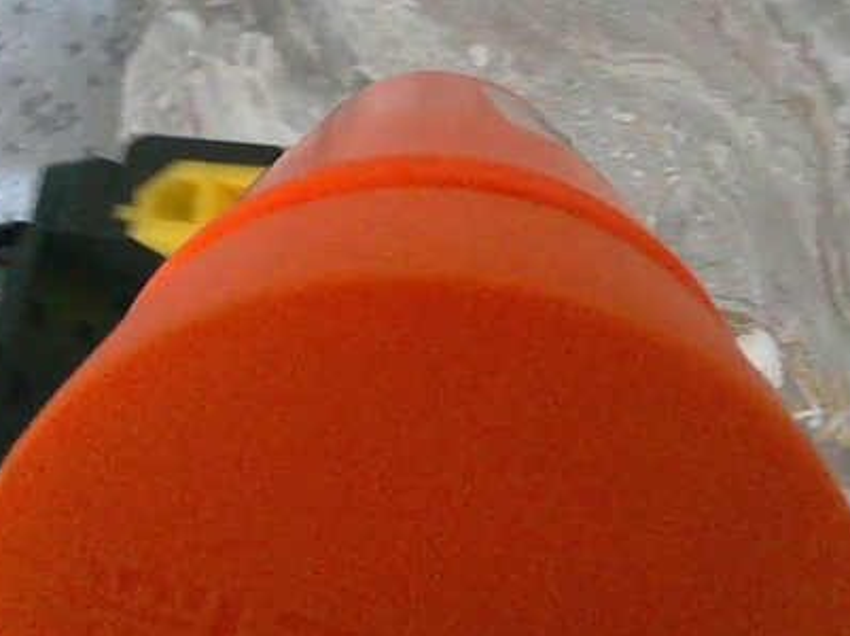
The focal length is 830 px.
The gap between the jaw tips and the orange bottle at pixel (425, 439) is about 49 millimetres.
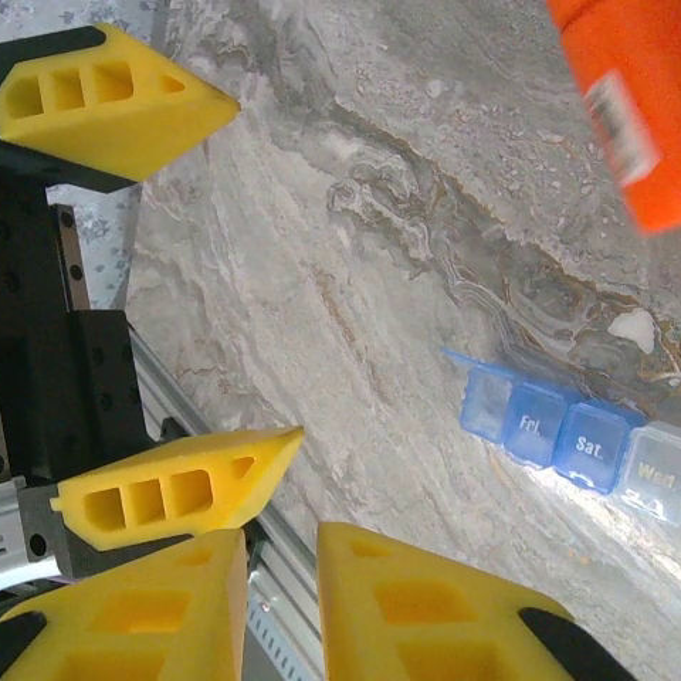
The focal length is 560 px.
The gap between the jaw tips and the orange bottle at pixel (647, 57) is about 217 millimetres.
